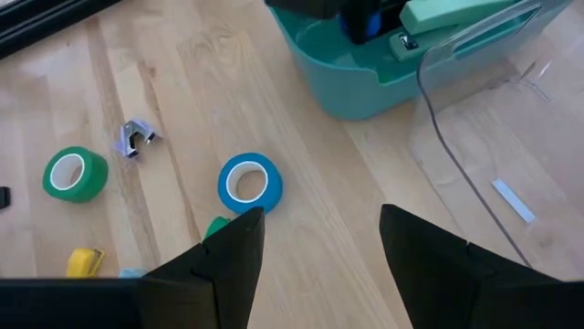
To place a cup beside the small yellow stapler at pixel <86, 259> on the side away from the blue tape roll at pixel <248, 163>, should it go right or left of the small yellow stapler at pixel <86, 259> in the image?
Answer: left
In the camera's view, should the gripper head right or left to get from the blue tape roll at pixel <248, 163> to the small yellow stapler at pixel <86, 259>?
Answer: left
